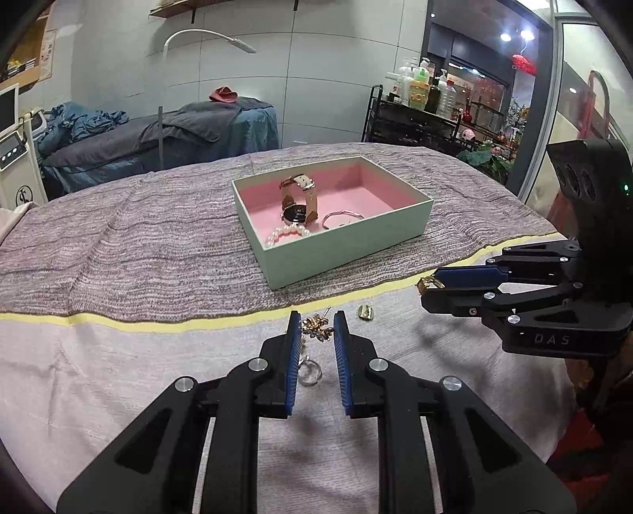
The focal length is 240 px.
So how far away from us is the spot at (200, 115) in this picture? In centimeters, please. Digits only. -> 72.2
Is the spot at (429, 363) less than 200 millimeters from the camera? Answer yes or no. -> yes
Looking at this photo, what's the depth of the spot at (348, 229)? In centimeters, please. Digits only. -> 21.3
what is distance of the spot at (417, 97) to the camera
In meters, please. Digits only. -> 0.746
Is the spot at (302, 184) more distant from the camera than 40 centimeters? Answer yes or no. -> no
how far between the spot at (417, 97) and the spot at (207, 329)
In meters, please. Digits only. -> 1.011
